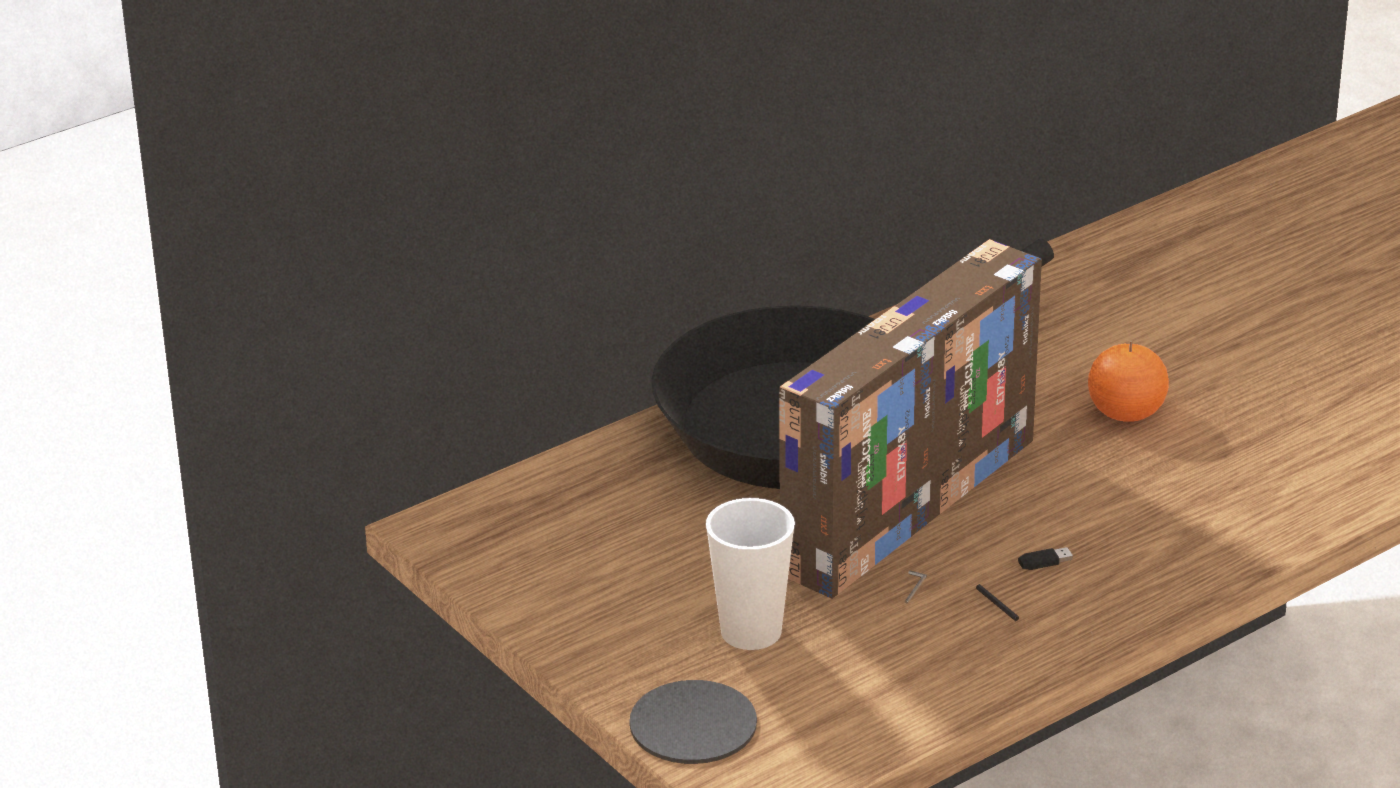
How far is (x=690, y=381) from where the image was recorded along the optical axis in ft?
9.046

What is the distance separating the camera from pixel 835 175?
3197 mm

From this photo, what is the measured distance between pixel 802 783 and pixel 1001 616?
25.3 cm

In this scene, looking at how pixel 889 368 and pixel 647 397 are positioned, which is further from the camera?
pixel 647 397

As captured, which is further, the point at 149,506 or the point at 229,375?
the point at 149,506

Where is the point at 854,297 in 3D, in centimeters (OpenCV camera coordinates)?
(15.7, -9.8, 329.2)

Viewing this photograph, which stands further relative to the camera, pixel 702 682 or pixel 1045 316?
pixel 1045 316

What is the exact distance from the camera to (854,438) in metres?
2.461

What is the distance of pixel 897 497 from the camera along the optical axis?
254.6cm

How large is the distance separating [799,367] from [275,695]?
0.625m

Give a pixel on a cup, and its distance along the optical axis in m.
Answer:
(750, 569), 2.415 m

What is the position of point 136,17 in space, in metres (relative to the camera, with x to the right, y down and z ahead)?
(-0.457, -0.305, 2.620)

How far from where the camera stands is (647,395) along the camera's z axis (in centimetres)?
317.1

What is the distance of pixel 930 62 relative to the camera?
3.209 metres

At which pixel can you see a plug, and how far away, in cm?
[1044,558], 254.7 cm

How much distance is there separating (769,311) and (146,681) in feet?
4.719

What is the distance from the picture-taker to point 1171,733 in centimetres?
384.2

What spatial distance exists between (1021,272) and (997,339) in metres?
0.057

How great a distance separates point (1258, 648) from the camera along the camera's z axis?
3.978 meters
